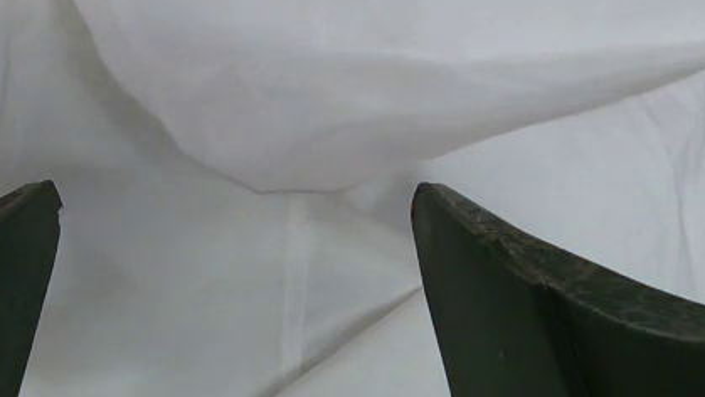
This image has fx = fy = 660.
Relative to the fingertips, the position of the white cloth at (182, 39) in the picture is higher.
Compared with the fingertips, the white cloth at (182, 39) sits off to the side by 1.9 cm to the left.
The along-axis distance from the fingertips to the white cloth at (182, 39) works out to 7.5 cm.
